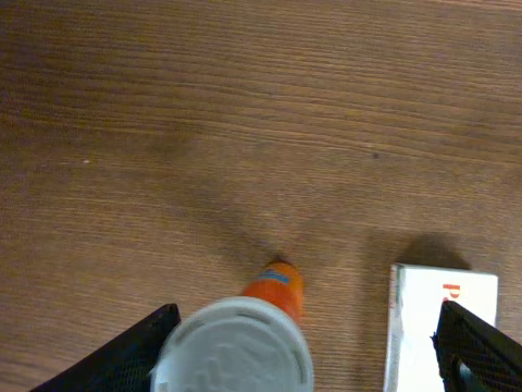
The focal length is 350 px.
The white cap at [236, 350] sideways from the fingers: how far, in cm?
left by 1.5 centimetres
